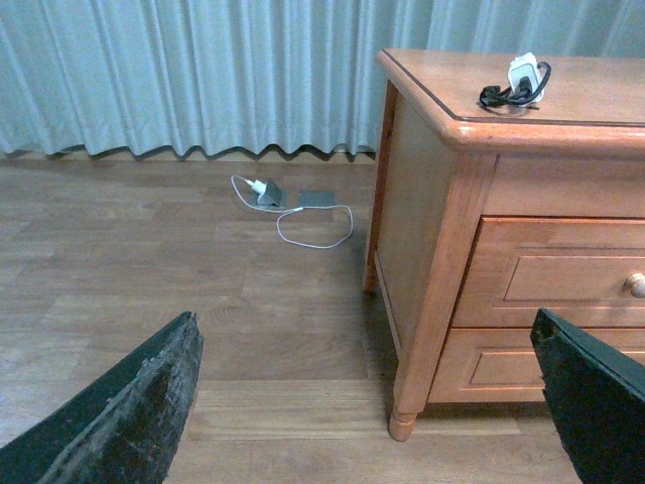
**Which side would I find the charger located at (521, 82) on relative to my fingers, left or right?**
right

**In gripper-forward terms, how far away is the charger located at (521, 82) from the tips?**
301 mm

